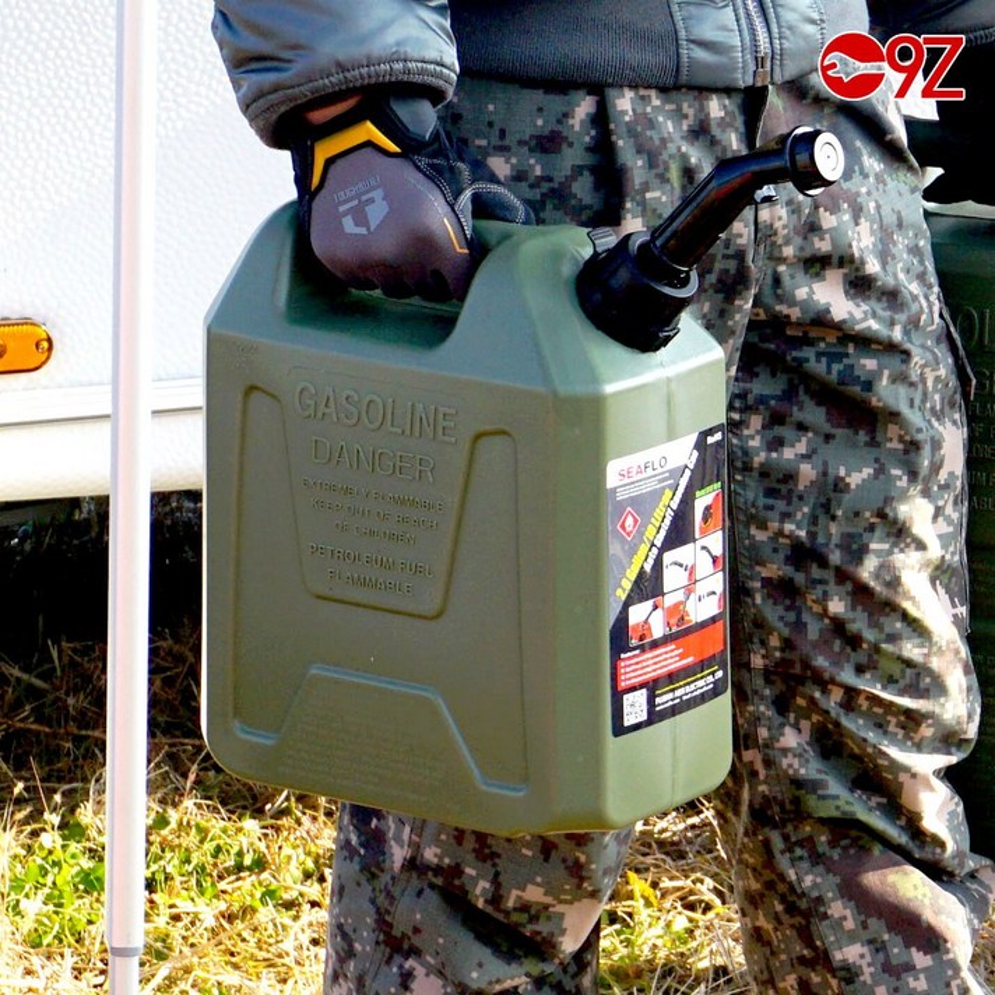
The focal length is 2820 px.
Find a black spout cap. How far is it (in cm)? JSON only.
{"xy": [695, 225], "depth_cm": 158.7}
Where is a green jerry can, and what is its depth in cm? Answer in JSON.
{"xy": [477, 526], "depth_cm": 161.6}
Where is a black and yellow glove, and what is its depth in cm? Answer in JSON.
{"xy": [394, 199], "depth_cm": 162.2}
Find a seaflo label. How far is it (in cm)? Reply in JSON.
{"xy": [668, 579], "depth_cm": 163.3}
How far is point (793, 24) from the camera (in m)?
1.757
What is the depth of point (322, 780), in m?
1.703
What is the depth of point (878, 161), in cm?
185.8
